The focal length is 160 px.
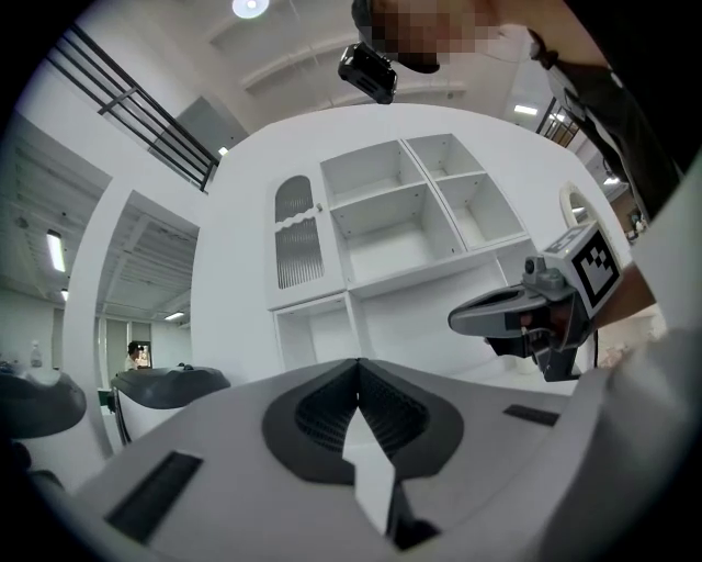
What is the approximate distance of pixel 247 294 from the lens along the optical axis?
33.48 inches

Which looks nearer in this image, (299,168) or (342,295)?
(342,295)

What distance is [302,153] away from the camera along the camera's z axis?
1.083 metres

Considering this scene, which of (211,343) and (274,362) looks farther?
(211,343)

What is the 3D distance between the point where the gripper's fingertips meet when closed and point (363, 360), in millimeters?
5

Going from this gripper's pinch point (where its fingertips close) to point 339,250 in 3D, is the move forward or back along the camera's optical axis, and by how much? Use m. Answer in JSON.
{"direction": "forward", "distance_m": 0.461}

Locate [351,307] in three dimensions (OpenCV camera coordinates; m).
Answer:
(-0.013, 0.087, 0.500)

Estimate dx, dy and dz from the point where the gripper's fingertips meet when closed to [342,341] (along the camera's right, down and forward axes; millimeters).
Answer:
(-67, 229, 607)

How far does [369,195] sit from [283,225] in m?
0.352

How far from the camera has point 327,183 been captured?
2.356 ft

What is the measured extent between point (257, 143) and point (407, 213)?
1.923m

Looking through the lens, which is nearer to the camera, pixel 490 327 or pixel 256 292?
pixel 490 327

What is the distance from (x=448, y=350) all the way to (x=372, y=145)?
980 millimetres

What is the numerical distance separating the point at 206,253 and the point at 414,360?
1.619 m

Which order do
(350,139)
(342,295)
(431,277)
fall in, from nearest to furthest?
(342,295)
(431,277)
(350,139)

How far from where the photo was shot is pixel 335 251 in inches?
21.13

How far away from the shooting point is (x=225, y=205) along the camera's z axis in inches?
45.48

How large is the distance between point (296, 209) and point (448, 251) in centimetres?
61.8

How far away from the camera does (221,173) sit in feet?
4.567

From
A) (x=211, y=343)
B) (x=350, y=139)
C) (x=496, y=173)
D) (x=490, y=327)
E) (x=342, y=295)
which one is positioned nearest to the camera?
(x=490, y=327)

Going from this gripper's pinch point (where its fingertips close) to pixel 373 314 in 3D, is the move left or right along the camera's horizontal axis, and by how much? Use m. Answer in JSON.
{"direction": "right", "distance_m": 0.070}

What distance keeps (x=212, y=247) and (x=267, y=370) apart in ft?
3.461

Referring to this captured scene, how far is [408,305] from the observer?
0.696 m

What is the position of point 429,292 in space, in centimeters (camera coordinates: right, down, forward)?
(32.3, 5.7, 69.1)

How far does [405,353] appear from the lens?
65.1 cm

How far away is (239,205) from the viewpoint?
1089mm

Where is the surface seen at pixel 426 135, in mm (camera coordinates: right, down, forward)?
(334, -687, 604)
